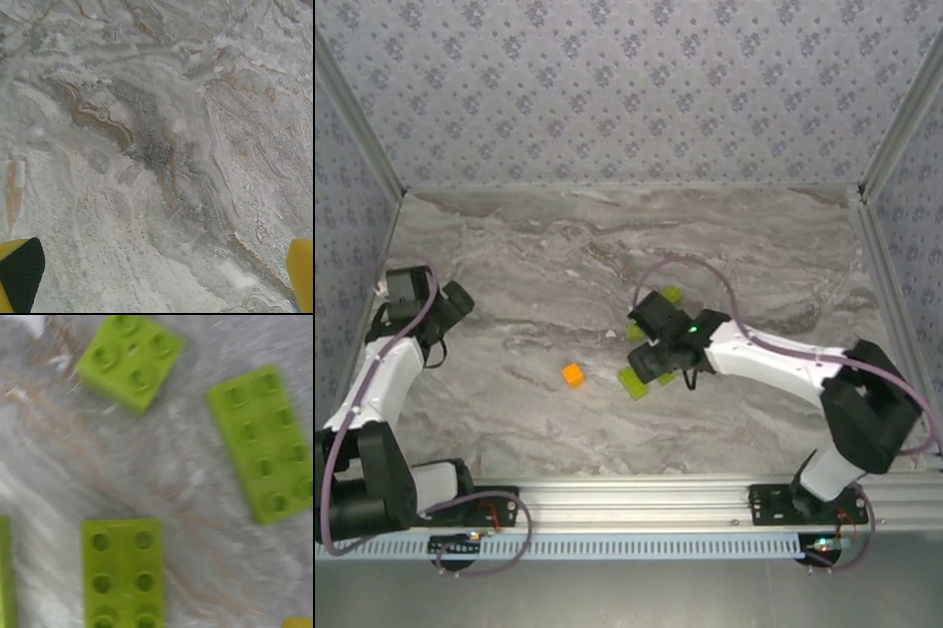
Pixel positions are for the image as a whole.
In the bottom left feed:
Roughly how long would you say the tilted long brick at (267,442) is? (Unit: mm)
Roughly 63 mm at its longest.
distance from camera to the small square brick at (129,357)? (Unit: mm)
It's 142 mm away.
how wide is the tilted long brick at (267,442), more than 49 mm? Return a boolean.
False
